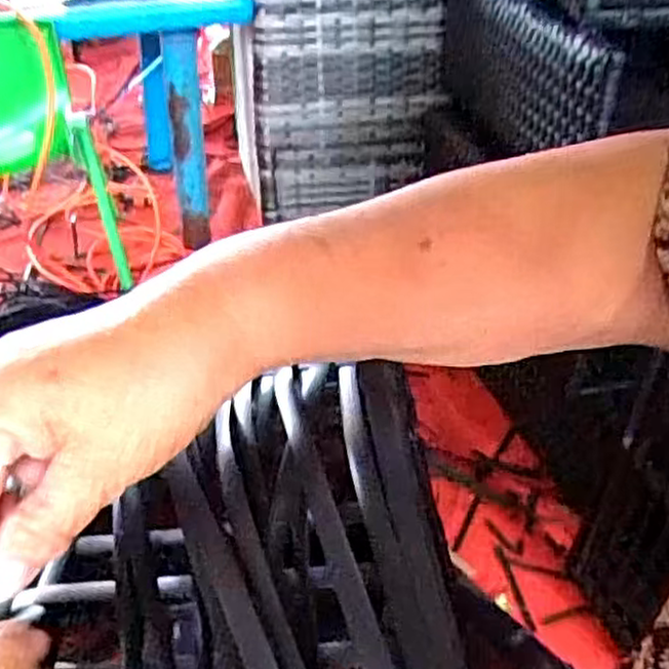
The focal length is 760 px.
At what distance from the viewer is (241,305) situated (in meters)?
0.251

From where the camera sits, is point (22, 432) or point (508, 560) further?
point (508, 560)

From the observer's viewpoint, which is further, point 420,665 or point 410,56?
point 410,56

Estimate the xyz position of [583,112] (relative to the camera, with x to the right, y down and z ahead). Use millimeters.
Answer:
(251, -226, 793)

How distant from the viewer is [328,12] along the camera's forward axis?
116.2 centimetres

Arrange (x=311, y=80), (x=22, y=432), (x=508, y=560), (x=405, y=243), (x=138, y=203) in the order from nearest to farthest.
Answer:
(x=22, y=432)
(x=405, y=243)
(x=508, y=560)
(x=311, y=80)
(x=138, y=203)

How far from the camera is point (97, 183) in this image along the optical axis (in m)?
1.328

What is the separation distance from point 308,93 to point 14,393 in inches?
41.49

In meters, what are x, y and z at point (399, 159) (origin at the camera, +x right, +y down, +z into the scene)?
(0.110, -0.302, 1.324)

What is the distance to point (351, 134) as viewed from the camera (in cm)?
126.1

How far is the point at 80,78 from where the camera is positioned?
178.5 centimetres

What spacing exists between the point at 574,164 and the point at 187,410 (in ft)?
0.620

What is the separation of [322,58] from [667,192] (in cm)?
97.3

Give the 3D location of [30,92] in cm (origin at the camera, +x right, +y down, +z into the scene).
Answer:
(-46.0, -36.5, 112.0)

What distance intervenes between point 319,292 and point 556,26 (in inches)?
27.71

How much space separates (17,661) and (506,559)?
79.3 centimetres

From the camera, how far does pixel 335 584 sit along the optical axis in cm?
26.3

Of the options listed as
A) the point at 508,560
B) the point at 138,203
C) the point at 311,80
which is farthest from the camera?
the point at 138,203

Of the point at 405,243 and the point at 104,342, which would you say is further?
the point at 405,243

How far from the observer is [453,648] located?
0.254 meters

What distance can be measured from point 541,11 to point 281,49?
443 mm

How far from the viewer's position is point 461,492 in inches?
40.57

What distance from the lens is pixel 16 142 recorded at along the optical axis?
117.3 centimetres
